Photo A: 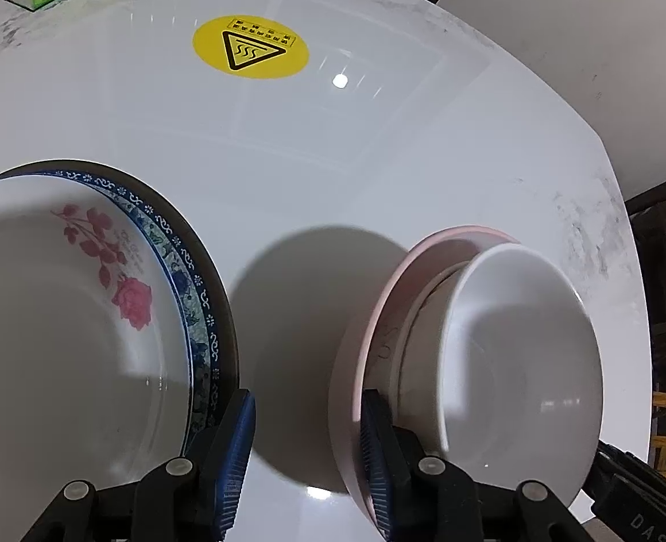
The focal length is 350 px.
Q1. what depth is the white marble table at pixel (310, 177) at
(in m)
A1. 0.219 m

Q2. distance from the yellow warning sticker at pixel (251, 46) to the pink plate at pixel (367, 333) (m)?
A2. 0.256 m

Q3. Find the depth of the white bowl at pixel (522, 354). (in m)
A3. 0.162 m

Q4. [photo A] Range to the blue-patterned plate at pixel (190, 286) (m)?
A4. 0.145 m

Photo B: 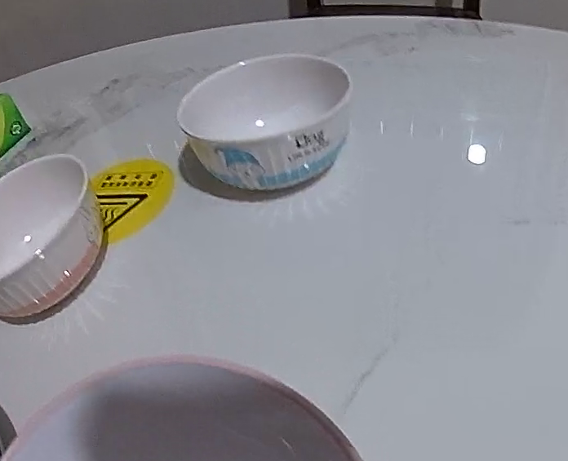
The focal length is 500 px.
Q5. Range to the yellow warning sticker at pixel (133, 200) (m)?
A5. 0.372 m

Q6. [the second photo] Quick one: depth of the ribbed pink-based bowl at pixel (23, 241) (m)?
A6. 0.340 m

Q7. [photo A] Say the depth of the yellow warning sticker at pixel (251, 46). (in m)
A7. 0.243 m

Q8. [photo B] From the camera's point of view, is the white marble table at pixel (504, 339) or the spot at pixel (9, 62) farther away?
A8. the spot at pixel (9, 62)

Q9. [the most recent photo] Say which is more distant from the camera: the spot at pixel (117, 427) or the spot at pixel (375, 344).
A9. the spot at pixel (375, 344)

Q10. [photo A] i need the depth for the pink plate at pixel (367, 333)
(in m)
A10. 0.108 m

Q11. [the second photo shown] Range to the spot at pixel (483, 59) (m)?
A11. 0.452 m

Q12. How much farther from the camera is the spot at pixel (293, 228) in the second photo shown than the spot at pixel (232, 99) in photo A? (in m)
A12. 0.100 m

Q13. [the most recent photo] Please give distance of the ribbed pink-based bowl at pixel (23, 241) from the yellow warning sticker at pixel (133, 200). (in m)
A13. 0.089 m

